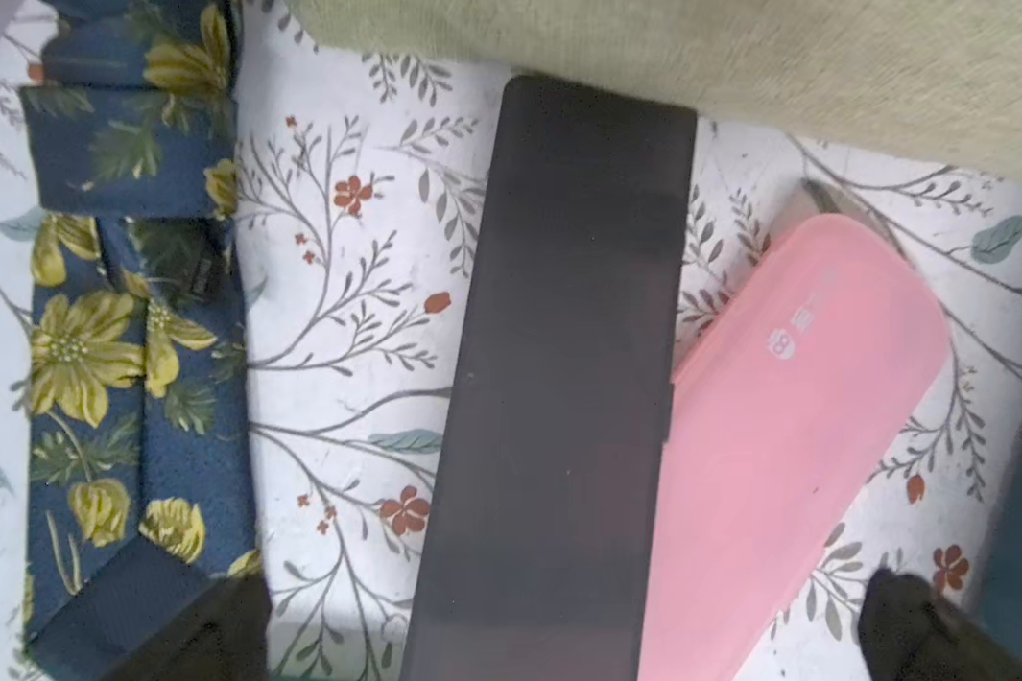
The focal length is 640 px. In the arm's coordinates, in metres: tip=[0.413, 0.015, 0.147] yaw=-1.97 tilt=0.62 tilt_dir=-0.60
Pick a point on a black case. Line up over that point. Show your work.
Black case: pixel (556, 423)
Spot straight below the gripper: (540, 474)
Gap right in the picture ≈ 0.005 m
Gap up in the picture ≈ 0.014 m
Picture right, in the arm's axes = (cos(yaw), sin(yaw)) = (cos(-1.97), sin(-1.97)) = (-0.389, -0.921)
Picture up, in the arm's axes = (-sin(yaw), cos(yaw)) = (0.921, -0.389)
Move = gap right × picture right + gap up × picture up = 0.005 × (-0.389, -0.921) + 0.014 × (0.921, -0.389) = (0.011, -0.010) m
New position = tip + move = (0.413, 0.015) + (0.011, -0.010) = (0.424, 0.005) m
Distance to move = √(0.011² + (-0.010)²) = 0.015 m
Lined up already (within 0.02 m)? 0.015 < 0.02, so yes
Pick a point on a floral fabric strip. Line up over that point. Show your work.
Floral fabric strip: pixel (136, 274)
Spot straight below the gripper: (540, 474)
Gap right in the picture ≈ -0.121 m
Gap up in the picture ≈ 0.058 m
Picture right, in the arm's axes = (cos(yaw), sin(yaw)) = (cos(-1.97), sin(-1.97)) = (-0.389, -0.921)
Picture up, in the arm's axes = (-sin(yaw), cos(yaw)) = (0.921, -0.389)
Move = gap right × picture right + gap up × picture up = -0.121 × (-0.389, -0.921) + 0.058 × (0.921, -0.389) = (0.100, 0.089) m
New position = tip + move = (0.413, 0.015) + (0.100, 0.089) = (0.513, 0.104) m
Distance to move = √(0.100² + 0.089²) = 0.134 m
Lined up already (within 0.02 m)? 0.134 ≥ 0.02, so no
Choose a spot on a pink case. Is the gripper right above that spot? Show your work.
Pink case: pixel (786, 435)
Spot straight below the gripper: (540, 474)
Gap right in the picture ≈ 0.089 m
Gap up in the picture ≈ 0.006 m
Picture right, in the arm's axes = (cos(yaw), sin(yaw)) = (cos(-1.97), sin(-1.97)) = (-0.389, -0.921)
Picture up, in the arm's axes = (-sin(yaw), cos(yaw)) = (0.921, -0.389)
Move = gap right × picture right + gap up × picture up = 0.089 × (-0.389, -0.921) + 0.006 × (0.921, -0.389) = (-0.029, -0.084) m
New position = tip + move = (0.413, 0.015) + (-0.029, -0.084) = (0.384, -0.069) m
Distance to move = √((-0.029)² + (-0.084)²) = 0.089 m
Lined up (within 0.02 m)? 0.089 ≥ 0.02, so no
